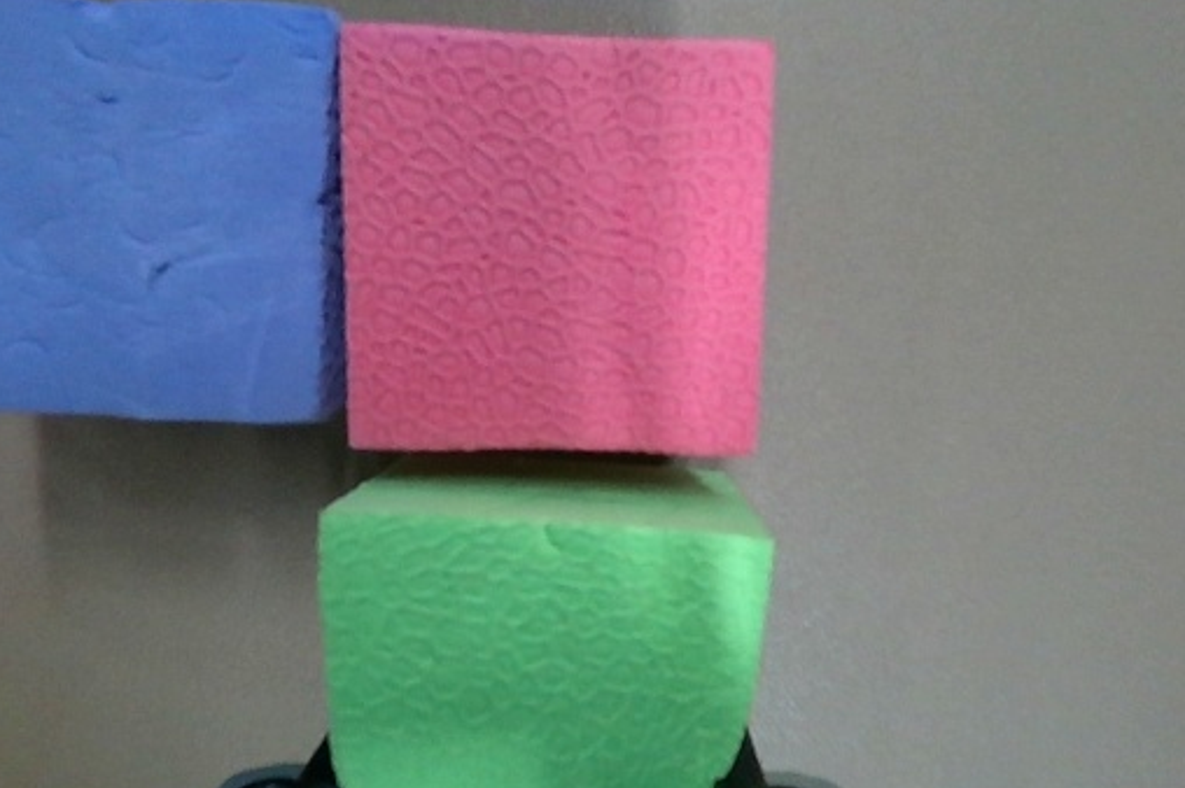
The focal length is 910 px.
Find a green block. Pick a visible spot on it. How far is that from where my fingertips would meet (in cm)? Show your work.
Where the fingertips would meet: pixel (547, 755), depth ≈ 16.4 cm
Green block: pixel (542, 625), depth ≈ 11.9 cm
Forward = object depth − fingertip depth = 11.9 − 16.4 = -4.5 cm
Right of the fingertips ≈ 0.2 cm
Down from the fingertips ≈ -3.4 cm
Total distance = √(forward² + right² + down²) = √((-4.5)² + 0.2² + (-3.4)²) = 5.6 cm
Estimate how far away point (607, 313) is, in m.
0.129
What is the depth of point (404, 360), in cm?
12.8
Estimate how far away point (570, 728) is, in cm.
12.2
